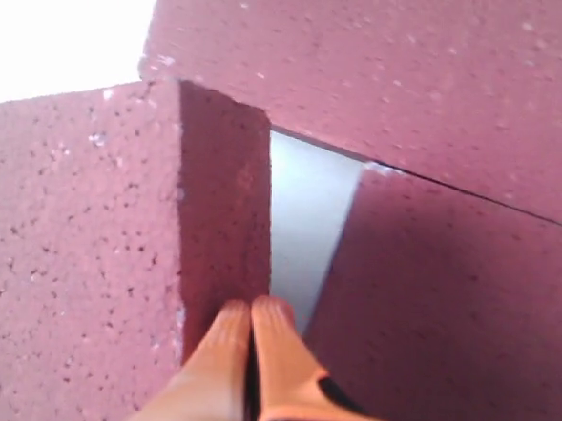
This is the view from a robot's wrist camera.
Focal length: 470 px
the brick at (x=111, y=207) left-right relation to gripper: left
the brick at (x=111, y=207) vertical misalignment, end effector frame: 3 centimetres up
